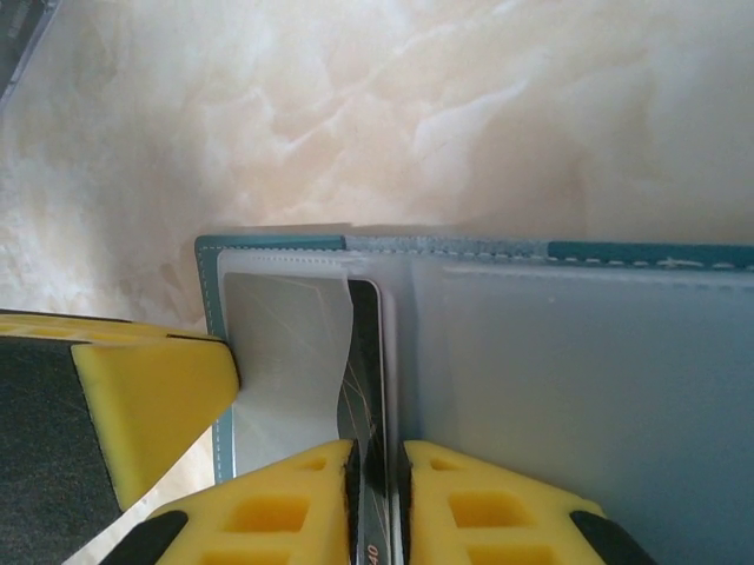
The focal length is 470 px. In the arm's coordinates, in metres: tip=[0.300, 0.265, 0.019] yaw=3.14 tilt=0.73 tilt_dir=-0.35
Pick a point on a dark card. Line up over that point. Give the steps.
Dark card: pixel (366, 353)
Going straight down, the gripper lands at: (380, 462)
Offset right in the picture ≈ -0.003 m
Offset up in the picture ≈ 0.022 m
Picture right, in the arm's axes = (cos(yaw), sin(yaw)) = (cos(3.14), sin(3.14)) = (-1.000, 0.002)
Picture up, in the arm's axes = (-sin(yaw), cos(yaw)) = (-0.002, -1.000)
Move = offset right * picture right + offset up * picture up = -0.003 * (-1.000, 0.002) + 0.022 * (-0.002, -1.000) = (0.003, -0.022) m
Goal = tip + move = (0.300, 0.265) + (0.003, -0.022) = (0.303, 0.243) m
Length of the move = sqrt(0.003^2 + (-0.022)^2) = 0.022 m
Already lined up (within 0.02 m)? 0.022 >= 0.02, so no
